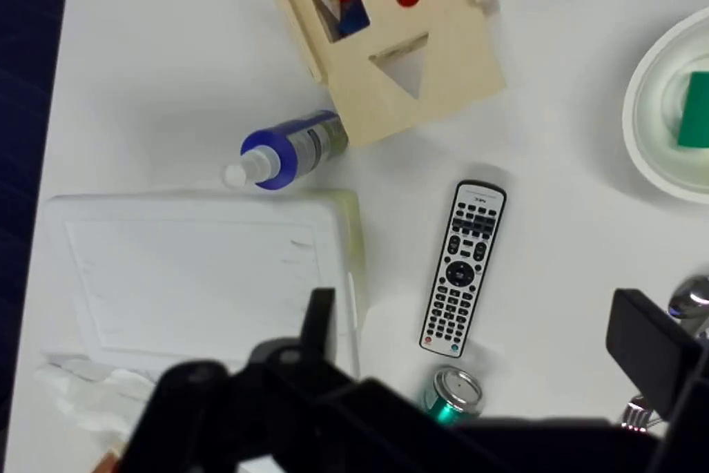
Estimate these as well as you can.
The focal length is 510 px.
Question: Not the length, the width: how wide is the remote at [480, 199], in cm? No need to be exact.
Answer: approximately 5 cm

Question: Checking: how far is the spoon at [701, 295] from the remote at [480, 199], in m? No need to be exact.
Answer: approximately 0.24 m

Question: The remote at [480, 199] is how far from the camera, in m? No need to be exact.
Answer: approximately 0.51 m

